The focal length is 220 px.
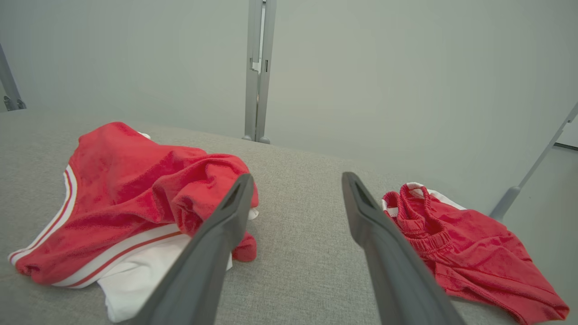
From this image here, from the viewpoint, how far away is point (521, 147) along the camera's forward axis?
69.8 centimetres

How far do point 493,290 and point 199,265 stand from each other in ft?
1.00

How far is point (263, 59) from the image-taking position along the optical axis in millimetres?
700

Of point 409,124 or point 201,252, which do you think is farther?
point 409,124

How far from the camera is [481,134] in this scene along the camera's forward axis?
704 mm

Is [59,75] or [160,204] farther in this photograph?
[59,75]

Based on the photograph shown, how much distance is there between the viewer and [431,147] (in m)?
0.75

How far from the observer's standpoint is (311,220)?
290mm

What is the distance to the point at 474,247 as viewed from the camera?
0.24 m

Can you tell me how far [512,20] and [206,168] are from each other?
865mm

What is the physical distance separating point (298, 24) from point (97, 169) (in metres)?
0.62

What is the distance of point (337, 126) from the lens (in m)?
0.77

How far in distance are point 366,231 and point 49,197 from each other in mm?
365

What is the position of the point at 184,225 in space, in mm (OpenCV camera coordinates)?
(-83, 52, 180)

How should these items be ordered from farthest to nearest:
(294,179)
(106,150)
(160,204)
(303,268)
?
(294,179)
(106,150)
(303,268)
(160,204)

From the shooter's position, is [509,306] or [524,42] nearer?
[509,306]

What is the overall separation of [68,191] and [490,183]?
44.22 inches

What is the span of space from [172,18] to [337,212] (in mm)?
754

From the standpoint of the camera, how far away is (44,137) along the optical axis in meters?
0.37

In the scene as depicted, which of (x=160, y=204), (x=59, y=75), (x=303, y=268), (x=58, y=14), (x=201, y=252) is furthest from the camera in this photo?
(x=59, y=75)

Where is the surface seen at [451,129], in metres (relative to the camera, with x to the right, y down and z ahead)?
(0.539, -0.104, 0.713)

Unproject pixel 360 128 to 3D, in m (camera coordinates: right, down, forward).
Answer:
(0.252, -0.112, 0.761)

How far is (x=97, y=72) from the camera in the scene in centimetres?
77.8
